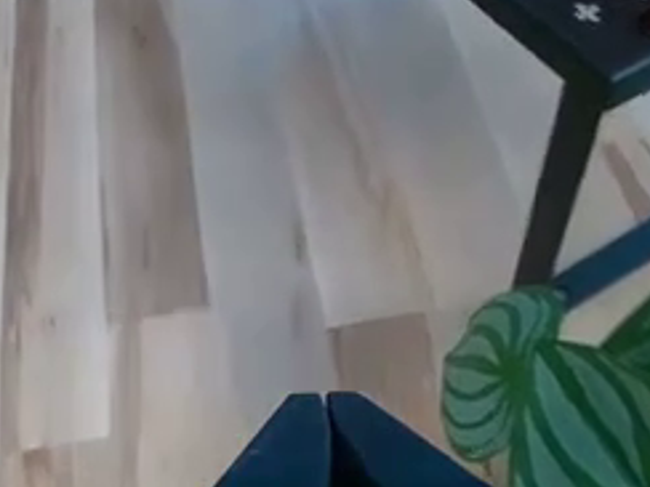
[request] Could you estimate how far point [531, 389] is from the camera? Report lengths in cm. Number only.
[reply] 24.3
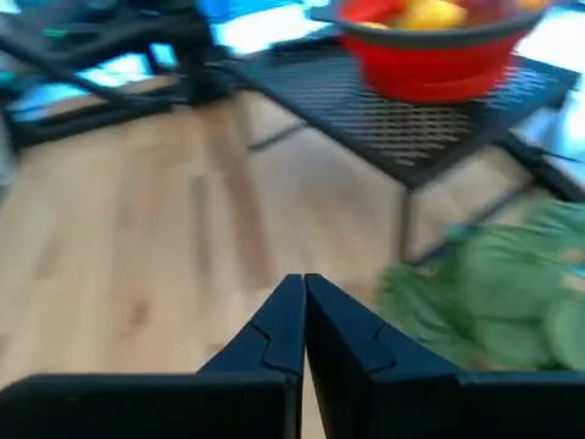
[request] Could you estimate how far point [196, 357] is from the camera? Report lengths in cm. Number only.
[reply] 37.3
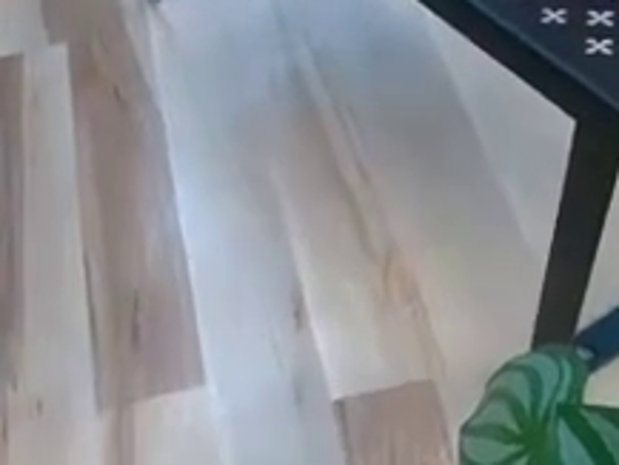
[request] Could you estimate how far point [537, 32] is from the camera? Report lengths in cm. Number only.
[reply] 25.0
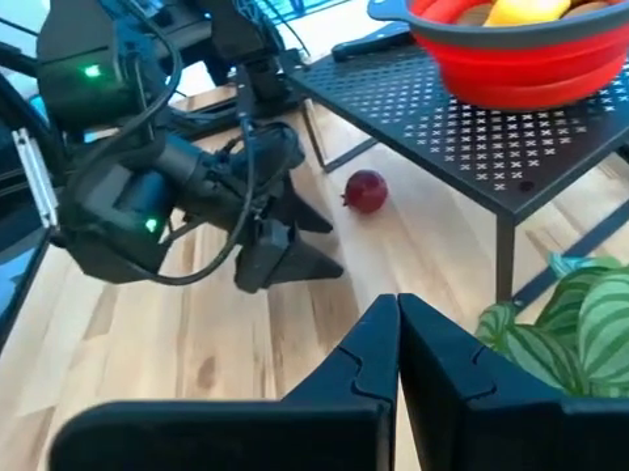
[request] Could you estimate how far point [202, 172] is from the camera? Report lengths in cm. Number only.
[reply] 36.2
